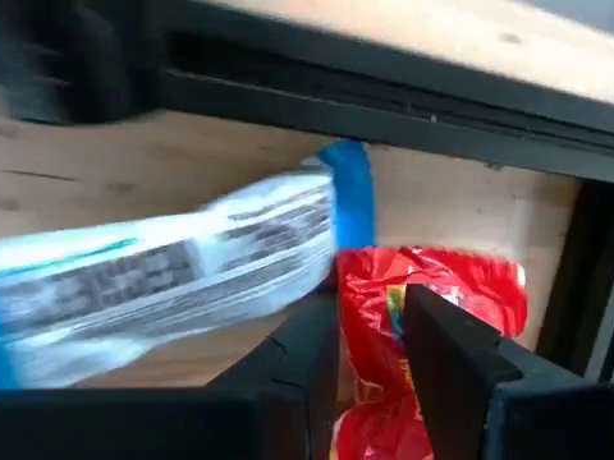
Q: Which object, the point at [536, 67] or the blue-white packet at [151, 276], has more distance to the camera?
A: the point at [536, 67]
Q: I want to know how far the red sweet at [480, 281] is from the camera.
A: approx. 10.9cm
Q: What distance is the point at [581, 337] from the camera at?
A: approx. 12.8cm
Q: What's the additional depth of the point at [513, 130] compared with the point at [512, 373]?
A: approx. 3.9cm
